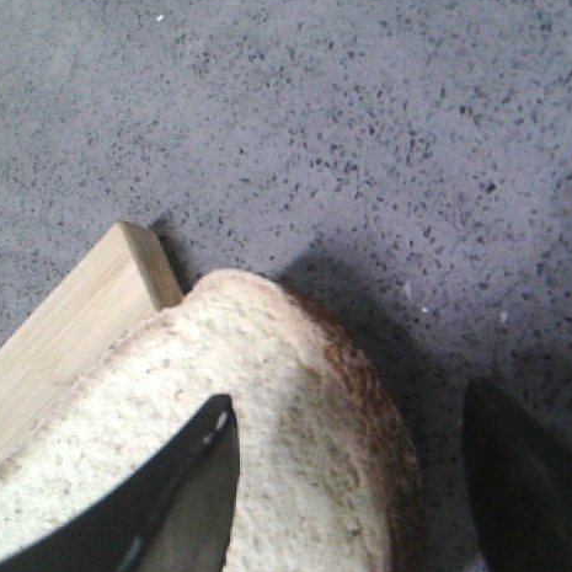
Compared to the cutting board near 121,283, does the bread near 326,504 lie to the left or the right in this wrist-camera image?
Right
would the cutting board near 121,283 travel farther from the camera or closer to it on its way to the bread near 326,504?
Closer
